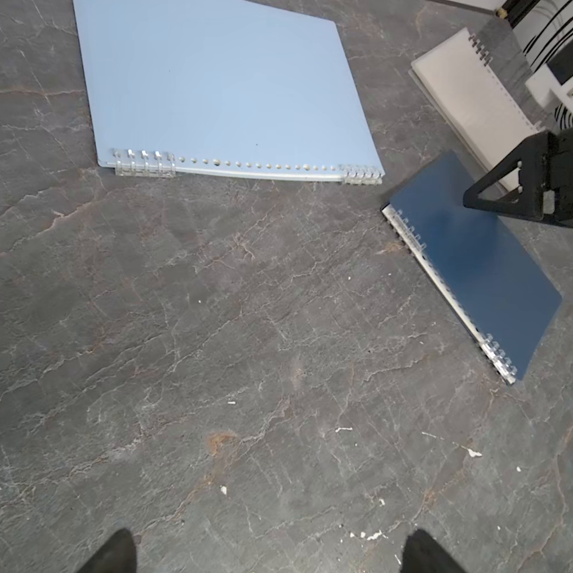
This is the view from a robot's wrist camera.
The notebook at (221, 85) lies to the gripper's left.
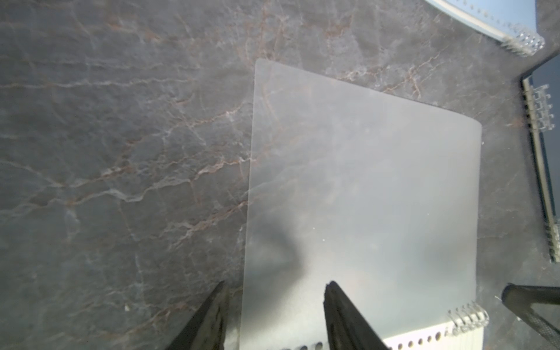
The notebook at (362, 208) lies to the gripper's right.
